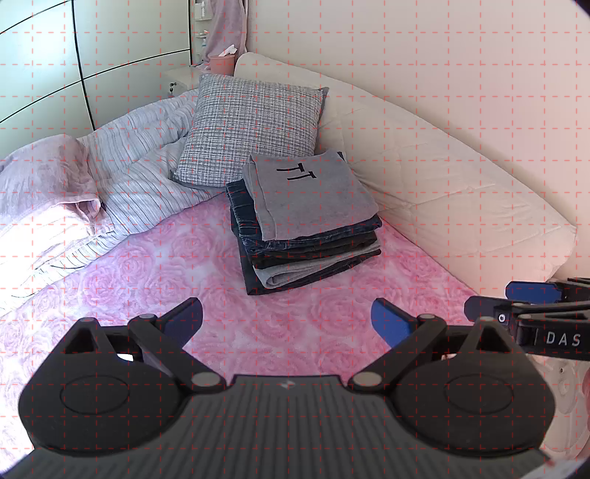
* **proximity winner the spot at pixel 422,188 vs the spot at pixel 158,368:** spot at pixel 158,368
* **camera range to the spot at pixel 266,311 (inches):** 22.9
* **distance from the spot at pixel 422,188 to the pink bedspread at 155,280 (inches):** 28.0
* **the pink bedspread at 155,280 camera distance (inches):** 24.2
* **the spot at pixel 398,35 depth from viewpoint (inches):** 24.3
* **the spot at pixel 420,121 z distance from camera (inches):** 26.0
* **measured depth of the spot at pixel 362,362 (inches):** 19.6
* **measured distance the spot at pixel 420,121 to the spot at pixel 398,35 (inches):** 11.3
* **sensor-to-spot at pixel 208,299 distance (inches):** 23.4
